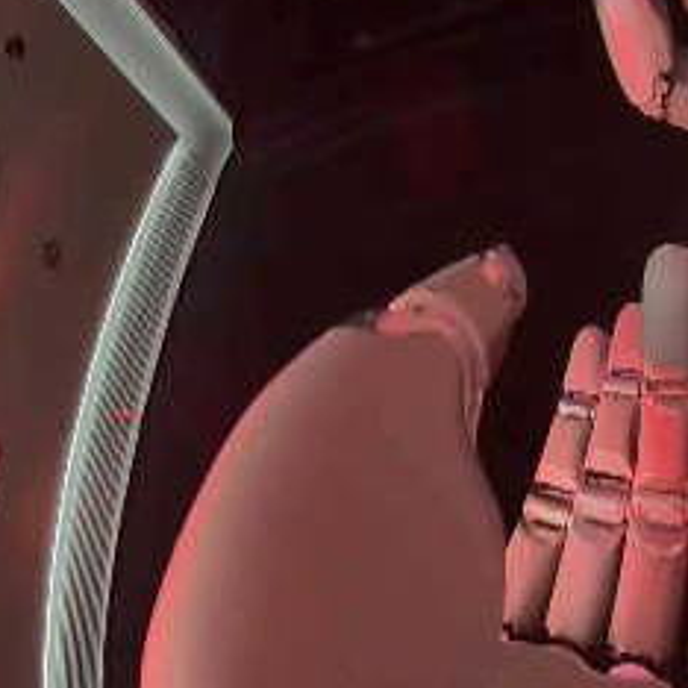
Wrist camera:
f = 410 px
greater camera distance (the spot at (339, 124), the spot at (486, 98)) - the spot at (339, 124)
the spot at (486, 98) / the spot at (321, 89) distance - 0.74 m
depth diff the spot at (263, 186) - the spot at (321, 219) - 0.28 m
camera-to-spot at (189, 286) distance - 1.47 m
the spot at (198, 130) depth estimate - 1.68 m
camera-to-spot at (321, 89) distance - 1.47 m
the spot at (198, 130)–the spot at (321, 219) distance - 0.93 m
